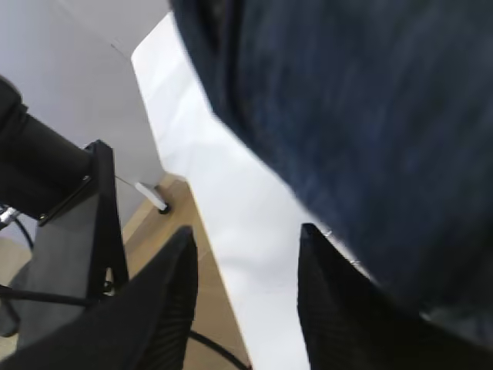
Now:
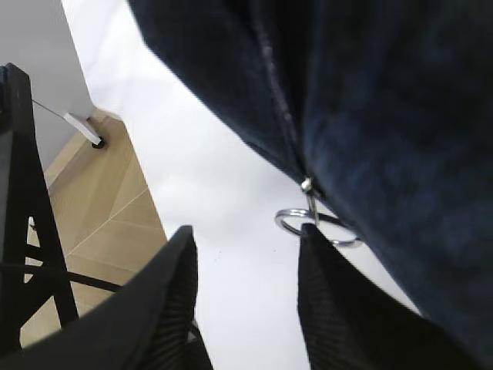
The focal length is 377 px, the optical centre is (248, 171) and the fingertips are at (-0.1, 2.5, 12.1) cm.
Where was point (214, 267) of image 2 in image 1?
[258, 301]
